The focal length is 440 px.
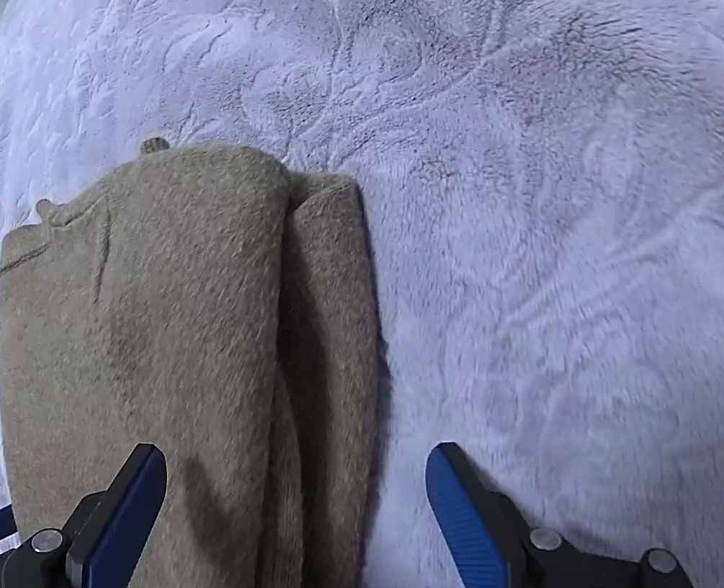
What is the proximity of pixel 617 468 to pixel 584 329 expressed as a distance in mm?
33

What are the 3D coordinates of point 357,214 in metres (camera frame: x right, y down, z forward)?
(-0.001, -0.023, 0.126)

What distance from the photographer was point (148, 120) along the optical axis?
192 mm

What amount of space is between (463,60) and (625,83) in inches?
1.76

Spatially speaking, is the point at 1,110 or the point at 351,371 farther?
the point at 1,110

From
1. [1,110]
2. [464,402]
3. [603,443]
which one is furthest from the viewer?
[1,110]

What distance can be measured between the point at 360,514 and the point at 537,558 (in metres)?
0.061

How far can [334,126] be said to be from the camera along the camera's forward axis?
0.134 metres

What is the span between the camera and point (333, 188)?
0.127 meters

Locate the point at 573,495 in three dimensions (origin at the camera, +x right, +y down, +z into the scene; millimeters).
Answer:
(52, 46, 89)

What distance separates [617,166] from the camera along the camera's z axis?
0.087 meters

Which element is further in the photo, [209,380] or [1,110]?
[1,110]

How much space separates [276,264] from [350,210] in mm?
26

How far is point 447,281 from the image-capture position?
0.368ft

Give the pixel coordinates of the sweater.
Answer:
(162, 365)

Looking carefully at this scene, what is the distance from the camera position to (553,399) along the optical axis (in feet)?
0.313

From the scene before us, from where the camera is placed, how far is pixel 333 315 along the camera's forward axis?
0.120 meters

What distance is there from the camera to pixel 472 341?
0.108m
